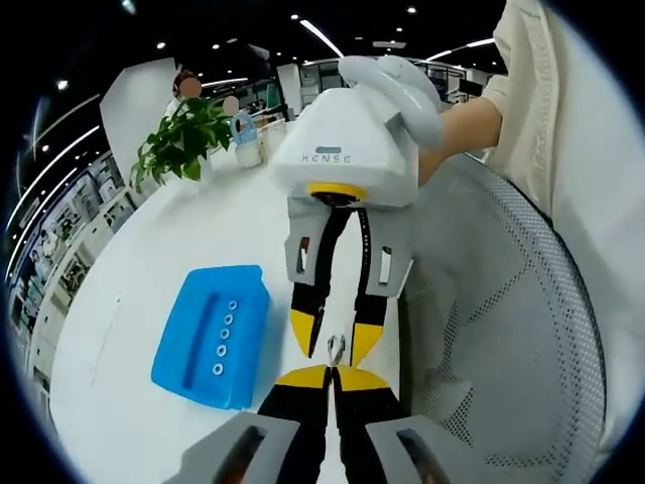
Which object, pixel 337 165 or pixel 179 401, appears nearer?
pixel 337 165

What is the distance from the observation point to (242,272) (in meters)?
0.25

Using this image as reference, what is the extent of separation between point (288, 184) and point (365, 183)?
1.24 inches

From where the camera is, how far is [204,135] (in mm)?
458

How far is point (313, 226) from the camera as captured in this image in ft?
0.47

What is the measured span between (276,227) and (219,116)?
1.554 ft

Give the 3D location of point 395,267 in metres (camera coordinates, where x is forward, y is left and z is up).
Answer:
(0.136, -0.040, -0.004)

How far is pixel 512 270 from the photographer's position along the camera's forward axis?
14.5cm

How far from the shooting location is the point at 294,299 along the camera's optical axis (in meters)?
0.16

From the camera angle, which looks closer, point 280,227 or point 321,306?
point 321,306

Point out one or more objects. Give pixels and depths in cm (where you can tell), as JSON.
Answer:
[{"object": "blue container", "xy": [207, 338], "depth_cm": 23.1}, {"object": "thin metal tweezers", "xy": [335, 349], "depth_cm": 21.6}, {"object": "mesh chair", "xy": [494, 334]}, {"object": "green plant", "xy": [186, 136], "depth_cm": 41.7}]

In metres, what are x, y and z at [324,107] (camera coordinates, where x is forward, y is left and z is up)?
(0.072, 0.004, 0.064)

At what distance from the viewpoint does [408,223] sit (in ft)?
0.42

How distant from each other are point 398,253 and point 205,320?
0.27 meters

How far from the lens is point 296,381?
0.08 m

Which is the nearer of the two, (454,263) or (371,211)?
(371,211)

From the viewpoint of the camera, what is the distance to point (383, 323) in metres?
0.14

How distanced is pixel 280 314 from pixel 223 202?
40.9 centimetres
